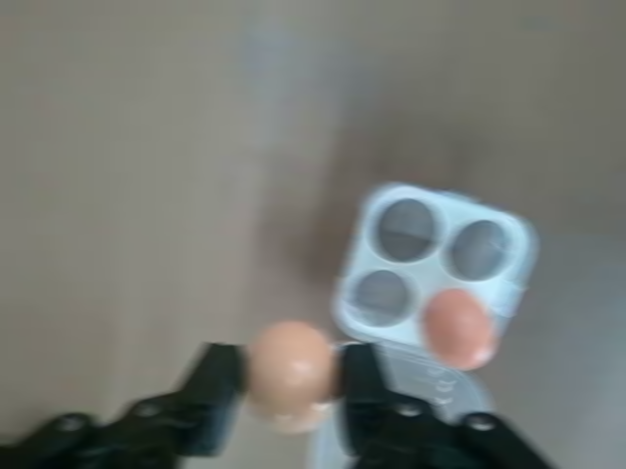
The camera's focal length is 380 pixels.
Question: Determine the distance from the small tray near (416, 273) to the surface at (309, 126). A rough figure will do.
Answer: 112 mm

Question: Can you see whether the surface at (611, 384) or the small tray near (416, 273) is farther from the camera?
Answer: the surface at (611, 384)

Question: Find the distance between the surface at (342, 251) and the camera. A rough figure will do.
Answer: 258 mm

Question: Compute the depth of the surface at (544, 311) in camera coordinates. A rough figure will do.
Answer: 265 mm

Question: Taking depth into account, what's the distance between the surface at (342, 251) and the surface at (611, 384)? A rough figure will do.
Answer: 225 mm

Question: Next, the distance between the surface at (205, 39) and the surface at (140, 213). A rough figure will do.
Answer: 119 mm

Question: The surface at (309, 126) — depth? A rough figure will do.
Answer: 237 mm

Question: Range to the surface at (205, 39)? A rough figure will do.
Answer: 226 mm

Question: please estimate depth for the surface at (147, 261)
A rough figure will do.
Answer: 264 mm

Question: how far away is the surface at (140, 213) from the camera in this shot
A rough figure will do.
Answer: 255 mm

